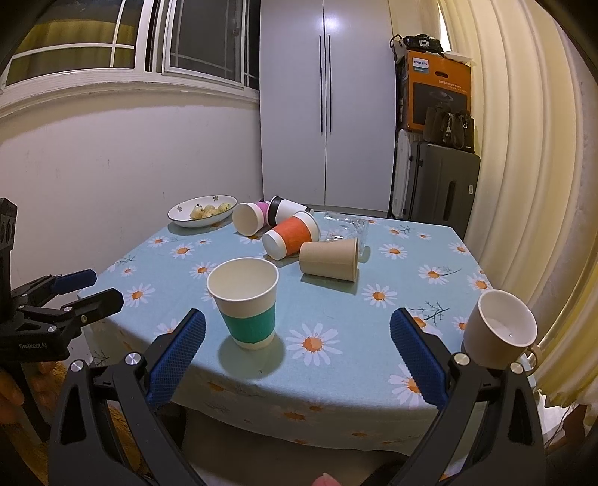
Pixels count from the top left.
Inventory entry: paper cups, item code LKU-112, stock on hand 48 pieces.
[request] Find the distance between the teal-and-white paper cup at 246,303 and the pink cup at 248,223.
[reply] About 318 mm
[request] The pink cup at 248,223 or the tan cup at 331,258, farther from camera?
[reply] The pink cup
[request] Depth to the teal-and-white paper cup at 246,303, please.
[reply] About 201 mm
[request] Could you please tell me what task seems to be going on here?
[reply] The gripper seems to be approaching the cups on the table, perhaps to pick up or tidy them.
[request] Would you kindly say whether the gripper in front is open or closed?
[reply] The gripper is open, with its two blue-padded fingers spread wide apart.
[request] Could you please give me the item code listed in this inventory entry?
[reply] The item code listed is LKU-112.
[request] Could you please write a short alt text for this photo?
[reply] A robotic gripper reaches toward a table with a floral cloth, several cups and a bowl in a small room.
[request] Camera-to-black-and-white cup at 285,209 range?
[reply] About 500 mm
